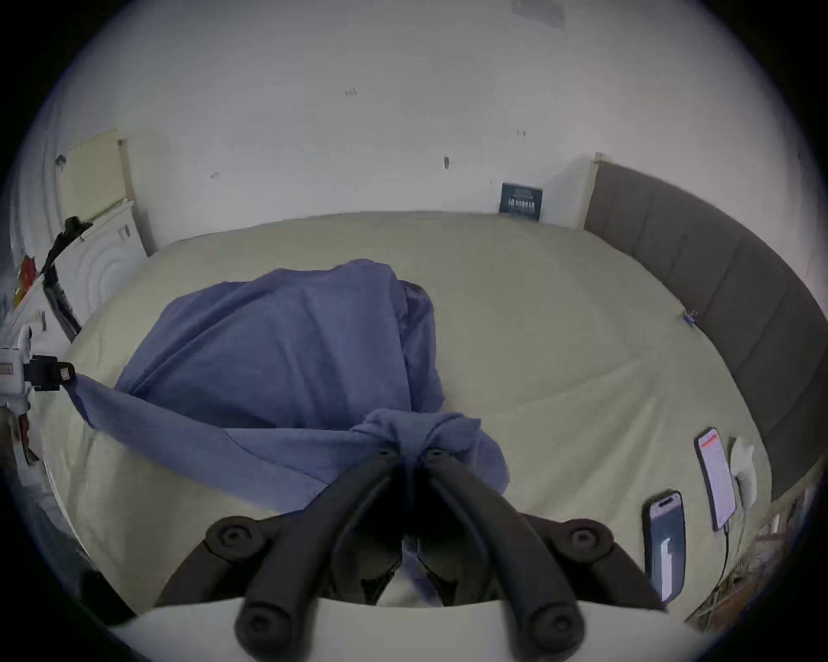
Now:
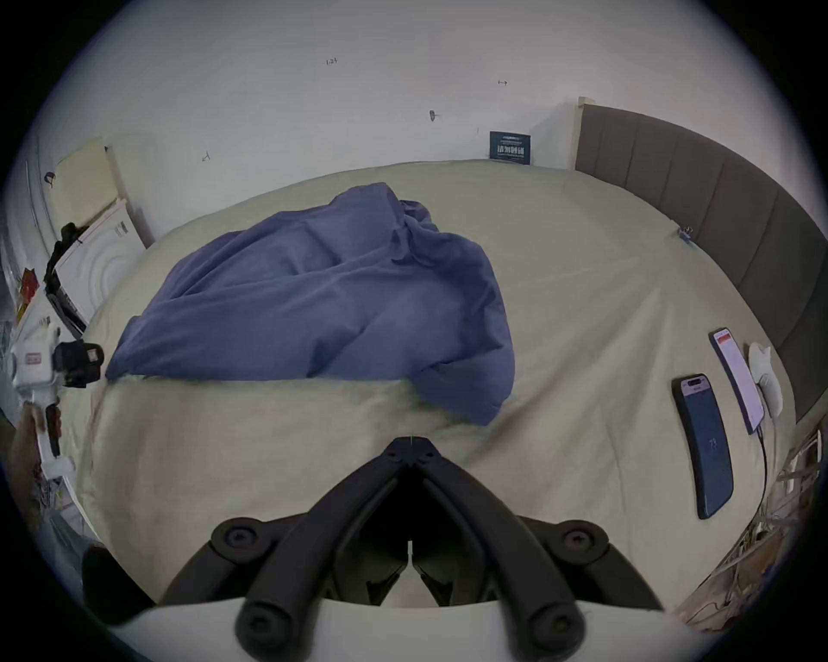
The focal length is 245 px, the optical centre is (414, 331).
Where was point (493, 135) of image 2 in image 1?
[505, 187]
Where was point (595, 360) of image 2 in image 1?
[568, 493]
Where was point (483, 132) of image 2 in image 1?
[496, 183]
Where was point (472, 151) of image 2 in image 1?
[483, 204]
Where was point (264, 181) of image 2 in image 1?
[271, 209]
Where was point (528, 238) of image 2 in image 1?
[529, 341]
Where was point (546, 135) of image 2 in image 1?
[558, 190]
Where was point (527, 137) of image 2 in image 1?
[539, 192]
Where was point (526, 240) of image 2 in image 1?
[527, 344]
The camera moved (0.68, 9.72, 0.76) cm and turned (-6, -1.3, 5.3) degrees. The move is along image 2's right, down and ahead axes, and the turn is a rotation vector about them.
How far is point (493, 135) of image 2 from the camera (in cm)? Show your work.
Same point in image 1: (505, 187)
Lens distortion: too large to triangulate
Estimated depth ≈ 72.0 cm
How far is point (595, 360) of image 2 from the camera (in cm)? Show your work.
Same point in image 1: (568, 493)
Lens distortion: too large to triangulate
Estimated depth ≈ 17.6 cm
